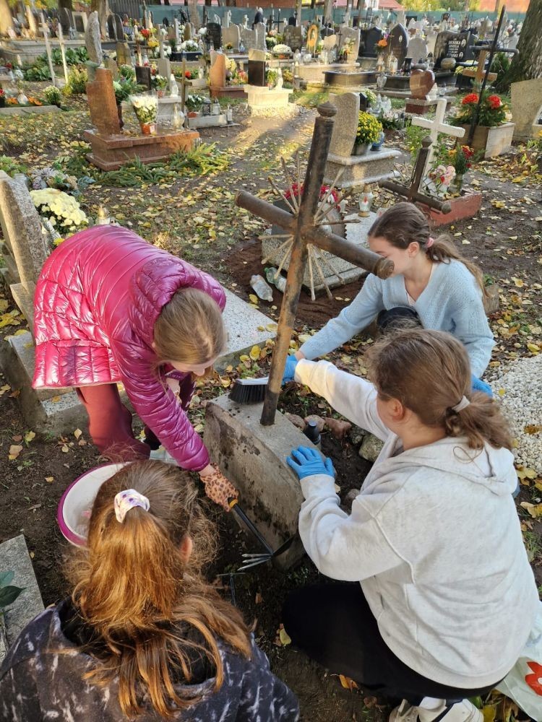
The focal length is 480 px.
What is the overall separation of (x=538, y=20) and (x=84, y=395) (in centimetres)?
1491

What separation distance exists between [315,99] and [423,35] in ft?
36.0

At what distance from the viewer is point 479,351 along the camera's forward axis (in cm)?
252

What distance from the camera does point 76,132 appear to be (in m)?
8.53

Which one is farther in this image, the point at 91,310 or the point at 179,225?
the point at 179,225

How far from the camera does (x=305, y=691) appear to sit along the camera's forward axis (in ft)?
6.32

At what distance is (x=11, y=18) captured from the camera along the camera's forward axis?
16.2 m

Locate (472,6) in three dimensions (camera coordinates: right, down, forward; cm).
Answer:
(1915, -3367, 4538)

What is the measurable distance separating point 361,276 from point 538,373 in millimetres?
2035

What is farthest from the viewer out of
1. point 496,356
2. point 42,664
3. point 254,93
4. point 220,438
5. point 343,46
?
point 343,46

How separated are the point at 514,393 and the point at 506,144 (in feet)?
25.7

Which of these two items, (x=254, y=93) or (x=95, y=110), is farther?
(x=254, y=93)

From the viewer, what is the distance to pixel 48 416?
288 centimetres

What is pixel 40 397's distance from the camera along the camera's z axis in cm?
295

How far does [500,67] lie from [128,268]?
15087 mm

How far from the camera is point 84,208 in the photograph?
5746 mm

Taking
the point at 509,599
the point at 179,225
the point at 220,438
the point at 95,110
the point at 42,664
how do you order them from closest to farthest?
1. the point at 42,664
2. the point at 509,599
3. the point at 220,438
4. the point at 179,225
5. the point at 95,110

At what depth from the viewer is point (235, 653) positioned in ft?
3.69

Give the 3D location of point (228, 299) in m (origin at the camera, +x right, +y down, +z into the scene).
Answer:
(-0.37, -0.52, 4.10)

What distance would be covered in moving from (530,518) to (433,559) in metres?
1.63

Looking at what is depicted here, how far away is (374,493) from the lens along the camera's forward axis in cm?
143

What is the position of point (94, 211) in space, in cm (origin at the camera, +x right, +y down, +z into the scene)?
(-210, -178, 569)
